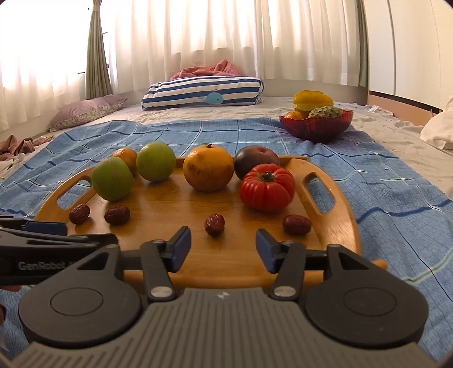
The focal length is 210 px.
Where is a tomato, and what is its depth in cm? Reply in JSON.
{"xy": [266, 189], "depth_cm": 21.4}
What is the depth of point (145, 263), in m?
0.07
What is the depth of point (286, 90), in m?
1.52
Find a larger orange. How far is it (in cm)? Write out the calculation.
Location: (208, 168)
Edges: (183, 171), (233, 164)
Size in the image = √((233 − 183)² + (171 − 164)²) = 50 px
Real size ≈ 6.4 cm
Distance from the camera = focal length × real size ÷ size in the image = 210 × 6.4 ÷ 50 = 26.9 cm
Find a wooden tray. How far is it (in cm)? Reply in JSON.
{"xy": [227, 261], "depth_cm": 17.2}
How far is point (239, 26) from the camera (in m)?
1.33
